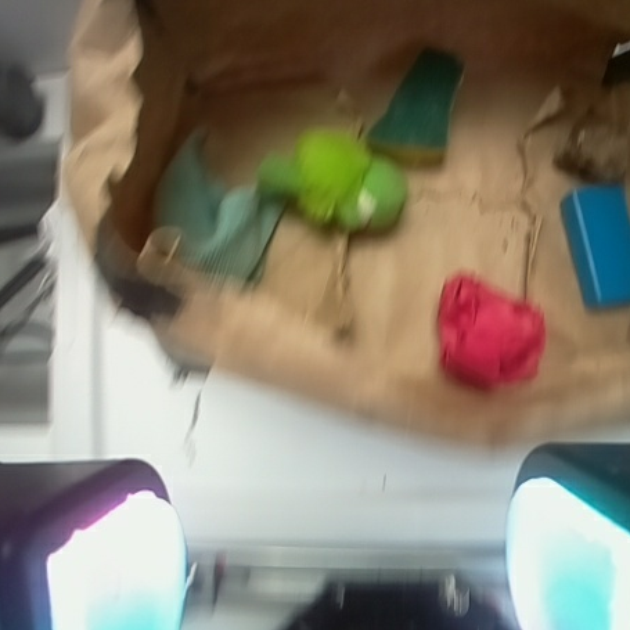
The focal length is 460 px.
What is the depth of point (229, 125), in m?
0.256
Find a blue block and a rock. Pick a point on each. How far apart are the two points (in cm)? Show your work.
Blue block: pixel (601, 245), depth ~ 22.8 cm
Rock: pixel (593, 147), depth ~ 21.8 cm
Gap in the image plane ~ 4.8 cm
Depth gap = 22.8 - 21.8 = 1.0 cm
Total distance = sqrt(gap in the image plane**2 + depth gap**2) = sqrt(4.8**2 + 1.0**2) = 4.9 cm
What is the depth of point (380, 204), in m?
0.220
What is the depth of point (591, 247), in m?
0.228
